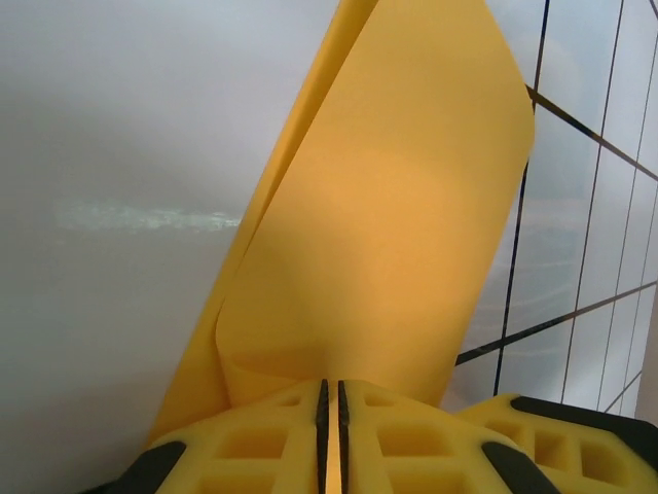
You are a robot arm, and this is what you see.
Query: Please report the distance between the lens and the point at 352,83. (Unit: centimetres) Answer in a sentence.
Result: The distance from the camera to the point at 352,83 is 9.1 cm.
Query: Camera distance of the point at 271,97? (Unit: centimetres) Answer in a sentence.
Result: The point at 271,97 sits 7.8 cm from the camera.
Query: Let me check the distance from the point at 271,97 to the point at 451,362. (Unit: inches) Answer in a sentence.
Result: A straight line from the point at 271,97 to the point at 451,362 would be 4.2 in long.
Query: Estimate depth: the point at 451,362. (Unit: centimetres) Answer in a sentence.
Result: Looking through the camera, the point at 451,362 is about 13.9 cm away.
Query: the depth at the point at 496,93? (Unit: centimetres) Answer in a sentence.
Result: Seen from the camera, the point at 496,93 lies at a depth of 13.5 cm.
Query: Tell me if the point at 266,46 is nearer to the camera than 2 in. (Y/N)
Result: N
